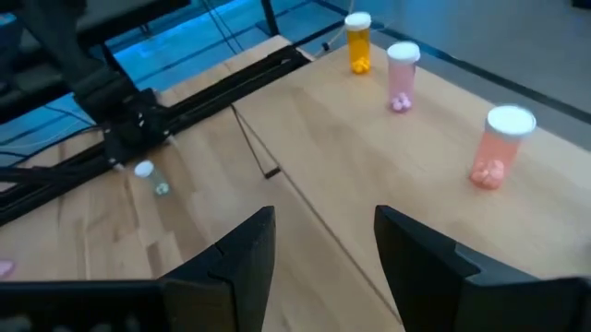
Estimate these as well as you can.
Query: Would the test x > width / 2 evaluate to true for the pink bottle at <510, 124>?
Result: Yes
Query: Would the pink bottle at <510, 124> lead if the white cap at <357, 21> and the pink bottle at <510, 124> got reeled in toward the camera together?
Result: Yes
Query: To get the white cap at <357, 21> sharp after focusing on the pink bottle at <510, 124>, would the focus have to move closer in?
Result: No
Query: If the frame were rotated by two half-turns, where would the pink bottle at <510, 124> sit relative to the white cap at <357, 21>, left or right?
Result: Right
